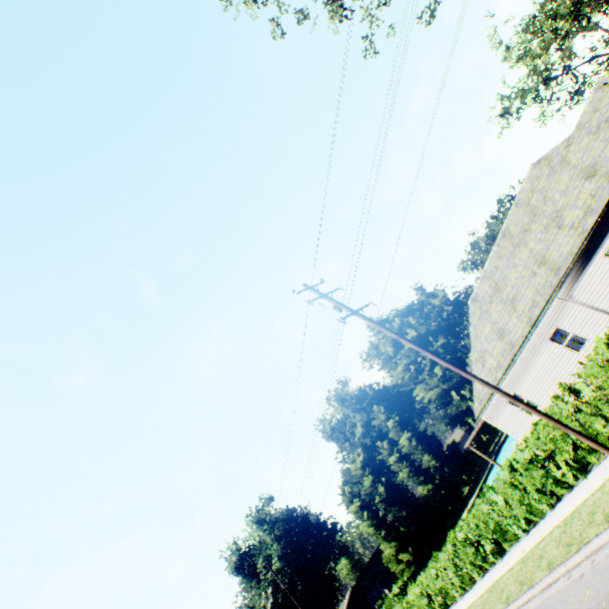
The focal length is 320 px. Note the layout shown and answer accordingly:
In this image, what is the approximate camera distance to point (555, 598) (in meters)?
7.97

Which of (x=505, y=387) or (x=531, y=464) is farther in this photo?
(x=505, y=387)

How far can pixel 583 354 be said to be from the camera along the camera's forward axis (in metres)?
17.0

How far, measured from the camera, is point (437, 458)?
45.3 metres

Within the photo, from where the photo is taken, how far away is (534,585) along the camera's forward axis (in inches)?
358

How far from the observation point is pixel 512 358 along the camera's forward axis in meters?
19.2

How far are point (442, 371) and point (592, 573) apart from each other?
44.8 metres

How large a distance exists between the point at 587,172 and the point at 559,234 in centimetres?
300

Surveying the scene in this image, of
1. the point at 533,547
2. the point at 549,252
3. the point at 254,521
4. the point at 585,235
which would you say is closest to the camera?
the point at 533,547

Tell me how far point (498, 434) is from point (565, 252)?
43539 mm

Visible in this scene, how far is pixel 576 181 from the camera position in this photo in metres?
16.4

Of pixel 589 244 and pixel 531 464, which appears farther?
pixel 589 244

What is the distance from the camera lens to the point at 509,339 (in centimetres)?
1968

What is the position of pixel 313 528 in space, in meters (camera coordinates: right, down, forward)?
(1.59, 38.27, 53.80)

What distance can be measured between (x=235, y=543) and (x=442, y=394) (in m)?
41.1

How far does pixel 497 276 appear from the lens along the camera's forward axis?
21894 millimetres

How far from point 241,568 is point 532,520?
160ft

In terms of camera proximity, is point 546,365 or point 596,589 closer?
point 596,589

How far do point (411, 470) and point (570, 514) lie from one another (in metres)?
39.0

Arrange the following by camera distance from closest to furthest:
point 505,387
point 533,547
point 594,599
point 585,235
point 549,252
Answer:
1. point 594,599
2. point 533,547
3. point 585,235
4. point 549,252
5. point 505,387

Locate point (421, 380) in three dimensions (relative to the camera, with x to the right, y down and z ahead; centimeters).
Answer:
(1884, 1226, 5131)

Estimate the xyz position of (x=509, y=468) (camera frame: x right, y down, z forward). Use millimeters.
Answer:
(7925, 6344, 12298)

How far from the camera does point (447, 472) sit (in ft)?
149
